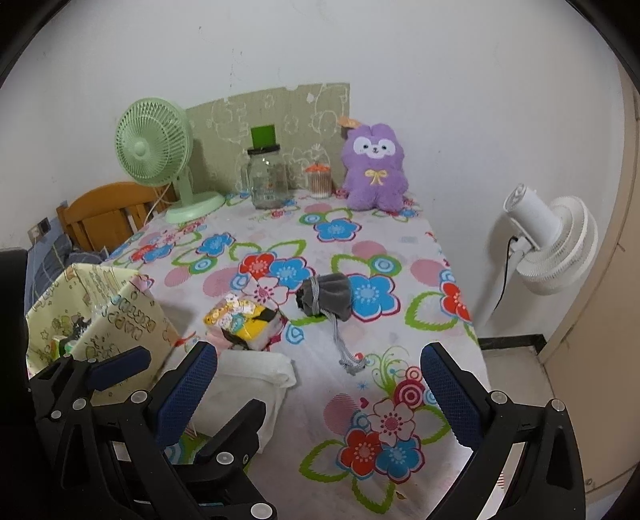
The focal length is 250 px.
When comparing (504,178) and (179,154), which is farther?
(504,178)

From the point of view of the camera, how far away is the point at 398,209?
0.48m

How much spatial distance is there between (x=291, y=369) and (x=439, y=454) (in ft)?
0.48

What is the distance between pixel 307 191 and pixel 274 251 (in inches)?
11.39

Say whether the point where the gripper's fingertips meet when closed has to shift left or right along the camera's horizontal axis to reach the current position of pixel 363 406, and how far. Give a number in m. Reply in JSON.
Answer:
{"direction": "right", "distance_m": 0.037}

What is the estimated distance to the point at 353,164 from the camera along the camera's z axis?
0.48 m

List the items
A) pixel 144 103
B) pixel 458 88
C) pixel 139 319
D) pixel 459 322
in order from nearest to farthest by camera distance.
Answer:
pixel 139 319 < pixel 459 322 < pixel 144 103 < pixel 458 88

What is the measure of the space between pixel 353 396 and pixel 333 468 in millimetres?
67

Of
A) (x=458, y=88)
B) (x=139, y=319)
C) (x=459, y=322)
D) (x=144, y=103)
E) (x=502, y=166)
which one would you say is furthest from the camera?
(x=502, y=166)

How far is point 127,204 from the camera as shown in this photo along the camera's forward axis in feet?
2.24

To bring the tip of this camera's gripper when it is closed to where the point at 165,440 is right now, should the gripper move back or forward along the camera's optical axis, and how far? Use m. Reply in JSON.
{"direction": "back", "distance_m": 0.073}

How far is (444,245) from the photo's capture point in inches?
26.35

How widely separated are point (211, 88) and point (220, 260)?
506mm

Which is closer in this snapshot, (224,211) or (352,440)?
(352,440)

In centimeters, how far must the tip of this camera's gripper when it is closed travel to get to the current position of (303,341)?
12.0

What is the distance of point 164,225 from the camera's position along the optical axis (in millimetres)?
531

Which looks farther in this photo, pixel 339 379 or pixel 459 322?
pixel 459 322

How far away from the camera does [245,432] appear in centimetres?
8.8

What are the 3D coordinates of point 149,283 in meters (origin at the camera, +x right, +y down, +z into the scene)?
(-0.279, 0.015, 0.342)

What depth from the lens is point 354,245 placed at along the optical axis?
38.6 cm

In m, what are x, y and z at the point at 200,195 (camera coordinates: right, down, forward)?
(-0.332, -0.223, 0.616)

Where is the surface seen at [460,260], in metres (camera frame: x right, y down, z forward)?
(0.451, -0.044, 0.688)

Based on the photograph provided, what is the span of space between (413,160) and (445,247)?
282 millimetres

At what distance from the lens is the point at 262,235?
1.427ft

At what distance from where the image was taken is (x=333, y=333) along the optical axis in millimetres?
250

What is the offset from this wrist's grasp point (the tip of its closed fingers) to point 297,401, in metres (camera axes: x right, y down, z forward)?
(-0.019, 0.072, 0.062)

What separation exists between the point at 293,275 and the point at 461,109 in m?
0.57
